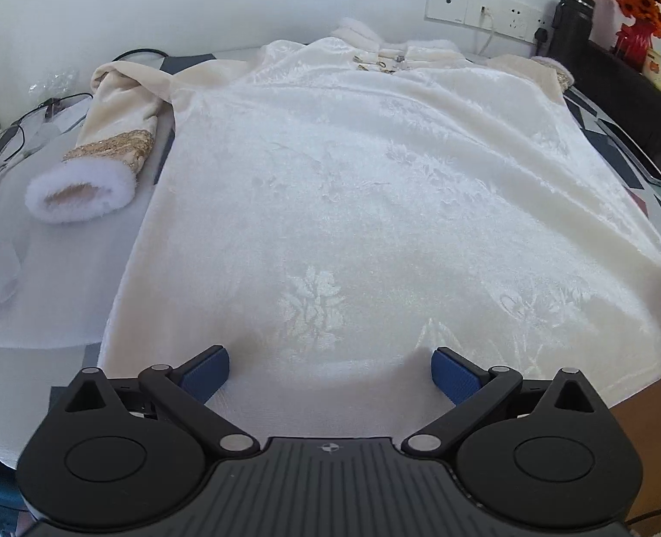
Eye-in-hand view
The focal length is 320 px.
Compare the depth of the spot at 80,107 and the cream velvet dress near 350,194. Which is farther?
The spot at 80,107.
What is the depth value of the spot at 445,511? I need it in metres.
0.040 m.
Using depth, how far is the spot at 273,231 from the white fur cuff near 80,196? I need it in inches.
7.2 in.
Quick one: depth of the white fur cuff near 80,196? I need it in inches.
8.2 in.
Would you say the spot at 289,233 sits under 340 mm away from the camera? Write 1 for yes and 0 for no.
1
